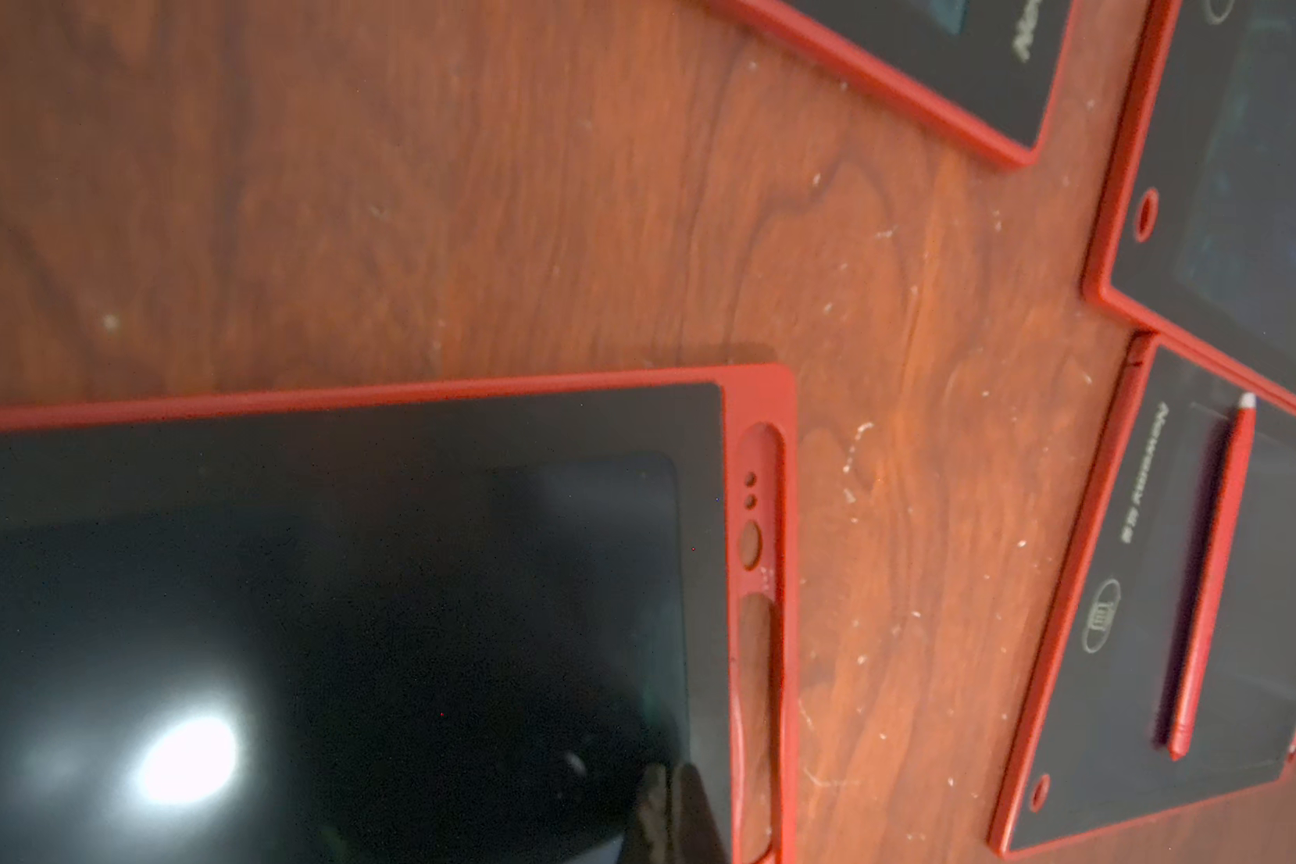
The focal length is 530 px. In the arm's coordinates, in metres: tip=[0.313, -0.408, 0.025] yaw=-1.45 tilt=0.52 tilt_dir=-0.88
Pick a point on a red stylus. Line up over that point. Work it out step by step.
Red stylus: at (1240, 437)
Going straight down, the gripper lands at: (661, 756)
Error right in the picture: about 0.181 m
Error up in the picture: about 0.050 m
Picture right, in the arm's axes = (cos(yaw), sin(yaw)) = (cos(-1.45), sin(-1.45)) = (0.121, -0.993)
Picture up, in the arm's axes = (-sin(yaw), cos(yaw)) = (0.993, 0.121)
Move = error right * picture right + error up * picture up = 0.181 * (0.121, -0.993) + 0.050 * (0.993, 0.121) = (0.072, -0.174) m
Goal = tip + move = (0.313, -0.408) + (0.072, -0.174) = (0.385, -0.582) m
Distance to move = sqrt(0.072^2 + (-0.174)^2) = 0.188 m
Already lined up (within 0.02 m)? 0.188 >= 0.02, so no
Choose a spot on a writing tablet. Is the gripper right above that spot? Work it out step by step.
Writing tablet: at (1266, 223)
Going straight down, the gripper lands at: (661, 756)
Error right in the picture: about 0.179 m
Error up in the picture: about 0.105 m
Picture right, in the arm's axes = (cos(yaw), sin(yaw)) = (cos(-1.45), sin(-1.45)) = (0.121, -0.993)
Picture up, in the arm's axes = (-sin(yaw), cos(yaw)) = (0.993, 0.121)
Move = error right * picture right + error up * picture up = 0.179 * (0.121, -0.993) + 0.105 * (0.993, 0.121) = (0.126, -0.165) m
Goal = tip + move = (0.313, -0.408) + (0.126, -0.165) = (0.439, -0.573) m
Distance to move = sqrt(0.126^2 + (-0.165)^2) = 0.208 m
Lined up (within 0.02 m)? 0.208 >= 0.02, so no
